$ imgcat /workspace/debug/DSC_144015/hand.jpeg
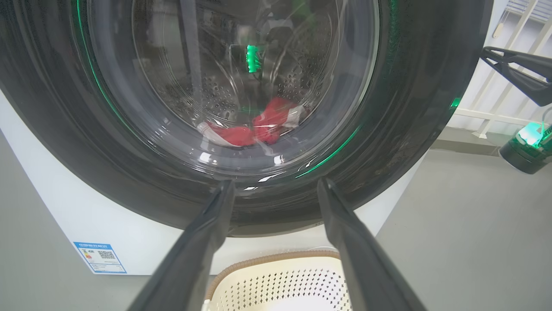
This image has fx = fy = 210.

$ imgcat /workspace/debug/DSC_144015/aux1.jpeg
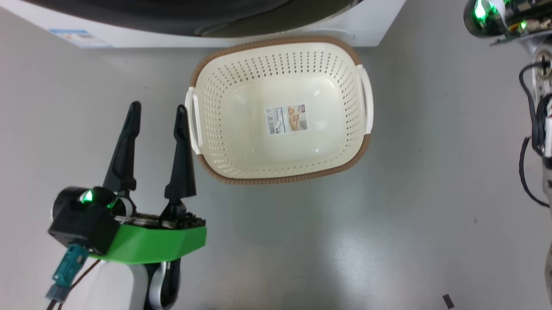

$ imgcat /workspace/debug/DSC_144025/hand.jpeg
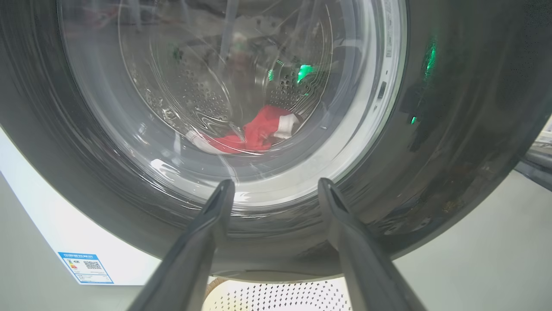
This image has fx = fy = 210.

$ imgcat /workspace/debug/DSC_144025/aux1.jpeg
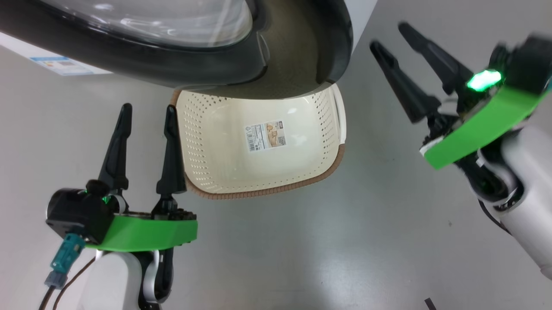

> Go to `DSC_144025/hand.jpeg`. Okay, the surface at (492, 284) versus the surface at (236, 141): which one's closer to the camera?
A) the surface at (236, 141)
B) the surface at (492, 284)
A)
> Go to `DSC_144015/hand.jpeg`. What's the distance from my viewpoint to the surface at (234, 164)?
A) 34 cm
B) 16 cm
A)
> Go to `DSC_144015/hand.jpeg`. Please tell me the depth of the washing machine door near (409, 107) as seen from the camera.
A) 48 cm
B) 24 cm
B)
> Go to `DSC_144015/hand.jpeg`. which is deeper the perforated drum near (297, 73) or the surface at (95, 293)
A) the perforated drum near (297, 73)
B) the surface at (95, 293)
B)
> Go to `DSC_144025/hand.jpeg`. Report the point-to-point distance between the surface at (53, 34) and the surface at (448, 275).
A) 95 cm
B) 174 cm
A)
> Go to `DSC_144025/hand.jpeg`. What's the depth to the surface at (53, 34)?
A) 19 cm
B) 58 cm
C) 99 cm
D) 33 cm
A)
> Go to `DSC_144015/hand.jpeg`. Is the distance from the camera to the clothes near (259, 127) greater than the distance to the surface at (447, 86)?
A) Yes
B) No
A)
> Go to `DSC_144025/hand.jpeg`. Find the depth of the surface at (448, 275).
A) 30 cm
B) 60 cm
B)
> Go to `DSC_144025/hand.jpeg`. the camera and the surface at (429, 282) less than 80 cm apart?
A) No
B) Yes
B)
